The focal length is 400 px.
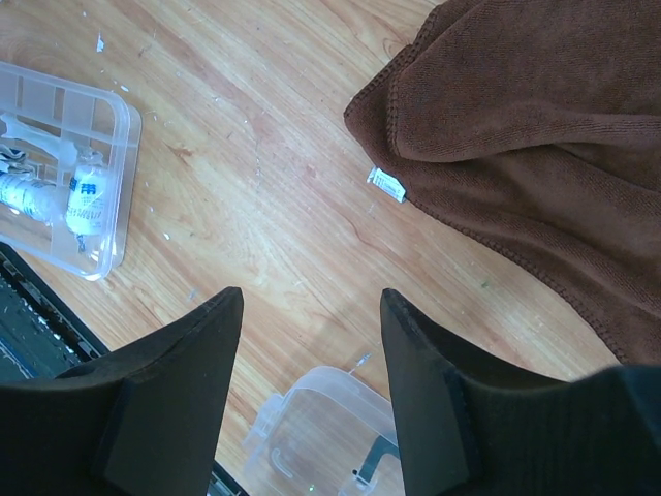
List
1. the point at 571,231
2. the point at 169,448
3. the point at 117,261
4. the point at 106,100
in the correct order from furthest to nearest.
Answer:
the point at 117,261, the point at 106,100, the point at 571,231, the point at 169,448

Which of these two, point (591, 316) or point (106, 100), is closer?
point (591, 316)

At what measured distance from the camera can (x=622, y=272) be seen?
0.715 feet

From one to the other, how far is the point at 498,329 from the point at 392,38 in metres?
0.203

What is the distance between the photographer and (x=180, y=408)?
8.9 centimetres

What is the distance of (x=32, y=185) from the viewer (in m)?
0.345

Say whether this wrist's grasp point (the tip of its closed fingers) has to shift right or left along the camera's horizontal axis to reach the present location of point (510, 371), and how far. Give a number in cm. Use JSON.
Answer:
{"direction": "right", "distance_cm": 4.1}

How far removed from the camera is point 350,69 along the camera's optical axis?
270 millimetres

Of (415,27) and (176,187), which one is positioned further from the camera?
(176,187)

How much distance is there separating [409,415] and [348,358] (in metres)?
0.210

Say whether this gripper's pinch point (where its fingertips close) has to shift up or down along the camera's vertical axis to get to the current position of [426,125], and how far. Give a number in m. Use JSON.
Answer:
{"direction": "up", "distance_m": 0.087}

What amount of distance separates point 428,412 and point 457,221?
0.190 meters

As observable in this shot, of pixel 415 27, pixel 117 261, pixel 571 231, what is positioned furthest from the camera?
pixel 117 261

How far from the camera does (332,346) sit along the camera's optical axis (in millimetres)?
309

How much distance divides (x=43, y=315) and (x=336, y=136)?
357 millimetres

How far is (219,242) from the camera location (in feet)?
1.064

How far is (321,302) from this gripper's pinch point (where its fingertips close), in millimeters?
158

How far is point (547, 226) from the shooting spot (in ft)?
0.760

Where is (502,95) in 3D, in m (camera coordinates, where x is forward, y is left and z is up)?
(0.227, -0.099, 0.085)

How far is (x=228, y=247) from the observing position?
32.3 cm

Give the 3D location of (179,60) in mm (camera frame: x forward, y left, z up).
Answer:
(309, 115, 143)

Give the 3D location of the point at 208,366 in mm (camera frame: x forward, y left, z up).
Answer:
(109, 33, -33)

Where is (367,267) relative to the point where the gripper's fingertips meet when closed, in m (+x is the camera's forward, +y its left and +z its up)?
(0.140, -0.035, 0.004)

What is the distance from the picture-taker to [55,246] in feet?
1.183

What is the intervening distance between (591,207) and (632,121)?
0.045 meters

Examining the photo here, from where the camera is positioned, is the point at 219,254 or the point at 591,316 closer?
the point at 591,316

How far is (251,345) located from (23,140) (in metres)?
0.280
